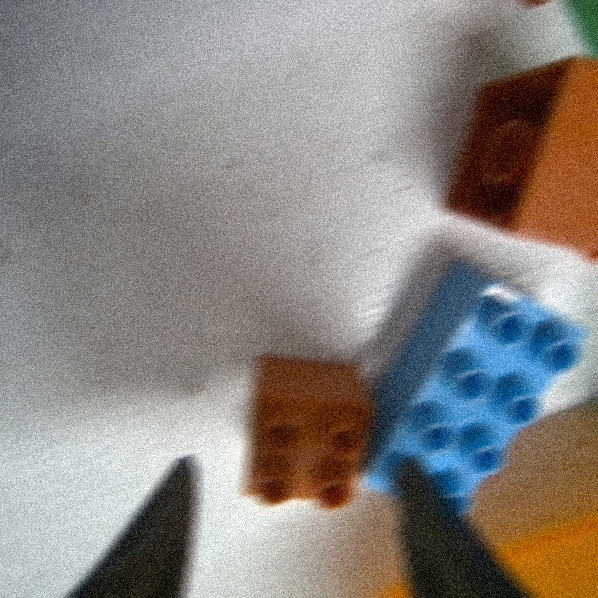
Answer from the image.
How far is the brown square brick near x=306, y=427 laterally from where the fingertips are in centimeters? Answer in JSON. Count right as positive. {"right_cm": 0.4}
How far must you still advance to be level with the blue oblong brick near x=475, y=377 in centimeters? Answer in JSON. {"value_cm": 1.1}
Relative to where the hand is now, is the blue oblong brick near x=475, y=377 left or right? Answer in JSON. {"value": "right"}
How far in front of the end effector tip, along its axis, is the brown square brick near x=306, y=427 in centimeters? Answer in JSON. {"value_cm": 0.7}
